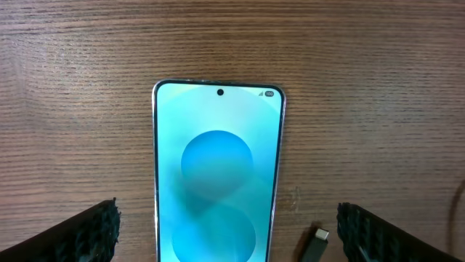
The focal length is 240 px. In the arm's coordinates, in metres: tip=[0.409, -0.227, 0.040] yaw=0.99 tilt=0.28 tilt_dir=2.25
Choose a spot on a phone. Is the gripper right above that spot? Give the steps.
Phone: at (219, 119)
Spot straight below the gripper: (225, 177)
Error right in the picture ≈ -0.003 m
Error up in the picture ≈ 0.033 m
Picture right, in the arm's axes = (cos(yaw), sin(yaw)) = (cos(0.99), sin(0.99)) = (0.549, 0.836)
Picture up, in the arm's axes = (-sin(yaw), cos(yaw)) = (-0.836, 0.549)
Move = error right × picture right + error up × picture up = -0.003 × (0.549, 0.836) + 0.033 × (-0.836, 0.549) = (-0.029, 0.016) m
Target = tip + move = (0.409, -0.227) + (-0.029, 0.016) = (0.380, -0.211) m
Distance to move = √((-0.029)² + 0.016²) = 0.033 m
Lined up (within 0.02 m)? 0.033 ≥ 0.02, so no
